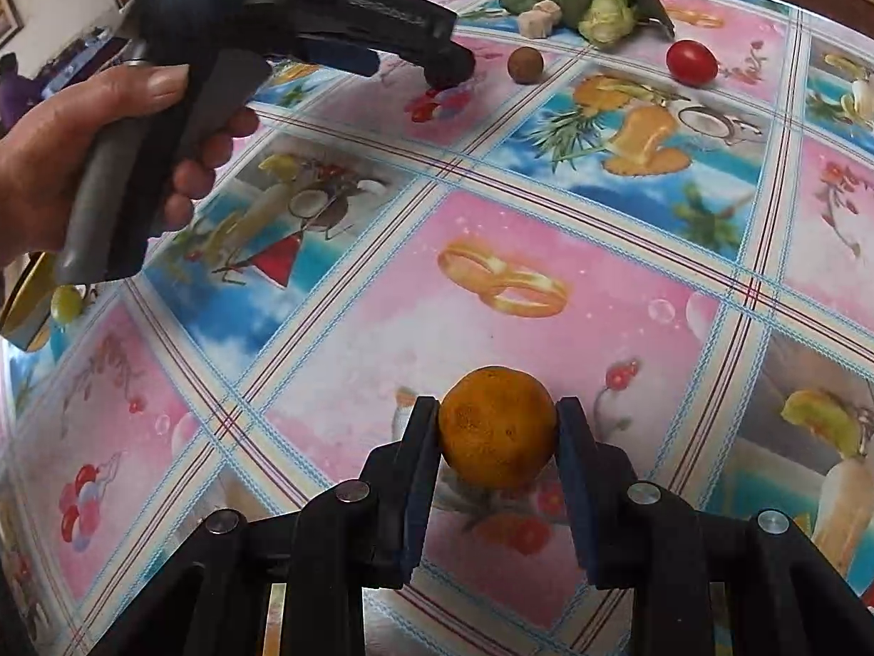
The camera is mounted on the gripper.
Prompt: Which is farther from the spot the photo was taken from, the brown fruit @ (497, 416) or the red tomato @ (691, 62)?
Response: the red tomato

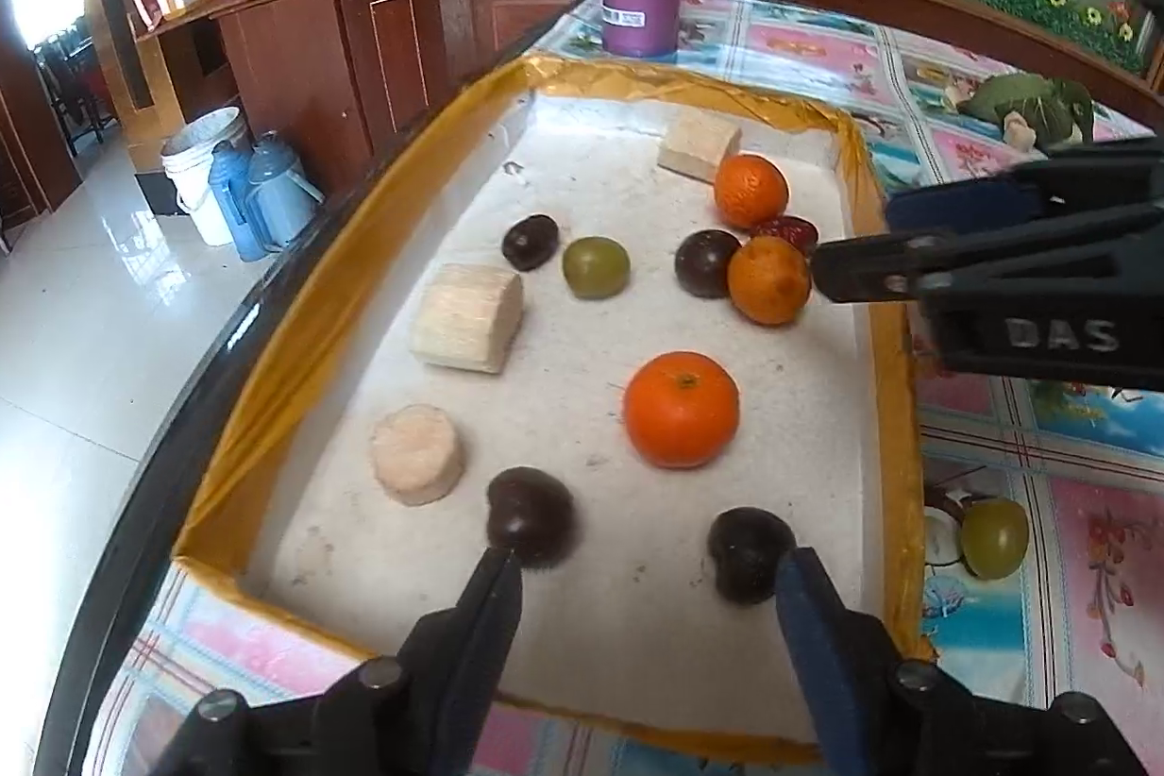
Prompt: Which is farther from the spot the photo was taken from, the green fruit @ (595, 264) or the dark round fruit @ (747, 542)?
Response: the green fruit

